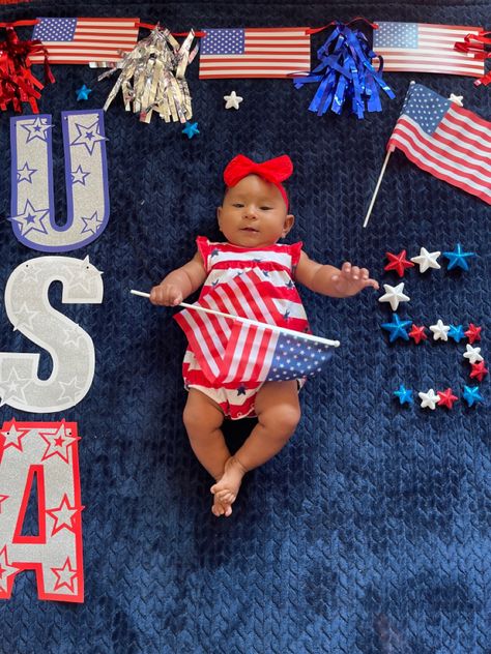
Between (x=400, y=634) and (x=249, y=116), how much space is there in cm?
104

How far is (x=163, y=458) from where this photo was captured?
1.30 metres

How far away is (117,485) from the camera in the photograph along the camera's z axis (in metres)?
1.30

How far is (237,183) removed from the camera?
4.21 feet

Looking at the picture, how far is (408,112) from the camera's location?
4.60 ft

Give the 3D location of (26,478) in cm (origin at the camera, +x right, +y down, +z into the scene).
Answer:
(-41, 28, 131)

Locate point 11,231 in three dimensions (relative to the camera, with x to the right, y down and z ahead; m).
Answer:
(-0.48, -0.20, 1.43)

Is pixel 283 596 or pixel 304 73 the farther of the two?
pixel 304 73

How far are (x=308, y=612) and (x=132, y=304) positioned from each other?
660 millimetres

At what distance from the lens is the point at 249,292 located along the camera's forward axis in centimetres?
125

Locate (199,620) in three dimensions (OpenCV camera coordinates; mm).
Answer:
(-81, 515, 1223)

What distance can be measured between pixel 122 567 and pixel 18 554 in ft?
0.64

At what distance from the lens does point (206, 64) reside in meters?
1.47

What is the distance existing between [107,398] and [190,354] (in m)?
0.20

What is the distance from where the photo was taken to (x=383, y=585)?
1229mm

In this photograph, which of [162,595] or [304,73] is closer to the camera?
[162,595]

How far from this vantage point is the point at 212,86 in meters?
1.47

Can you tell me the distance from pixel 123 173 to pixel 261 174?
0.33 meters

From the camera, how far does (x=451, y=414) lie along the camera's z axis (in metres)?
1.31

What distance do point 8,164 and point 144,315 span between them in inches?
17.7
